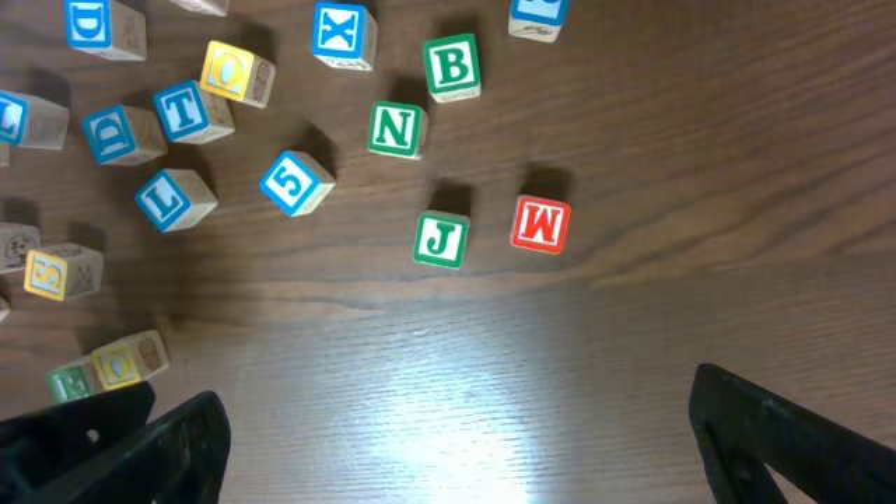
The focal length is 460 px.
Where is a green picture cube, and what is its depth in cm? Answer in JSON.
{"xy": [450, 53], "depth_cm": 25.9}
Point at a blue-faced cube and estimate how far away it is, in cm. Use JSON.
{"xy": [343, 37], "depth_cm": 26.3}
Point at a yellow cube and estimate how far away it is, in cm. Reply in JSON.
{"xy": [238, 72], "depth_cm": 27.2}
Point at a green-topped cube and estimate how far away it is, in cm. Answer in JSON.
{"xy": [399, 121], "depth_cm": 26.7}
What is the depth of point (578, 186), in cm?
29.2
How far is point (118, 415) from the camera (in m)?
0.263
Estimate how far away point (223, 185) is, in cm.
31.6
